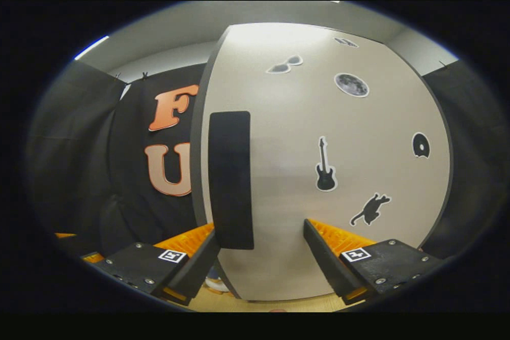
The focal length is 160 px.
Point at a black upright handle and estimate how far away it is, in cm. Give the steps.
Pixel: (231, 180)
Opposite edges: (208, 181), (250, 180)
Apparent span = sqrt((250 - 208)**2 + (181 - 180)**2) = 42 px
Actual span ~ 3.3 cm
Distance from the camera = focal length * actual span / apparent span = 160 * 3.3 / 42 = 12.6 cm
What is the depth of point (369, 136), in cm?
16.5
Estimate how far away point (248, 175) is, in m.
0.117
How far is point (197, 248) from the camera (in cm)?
9.4
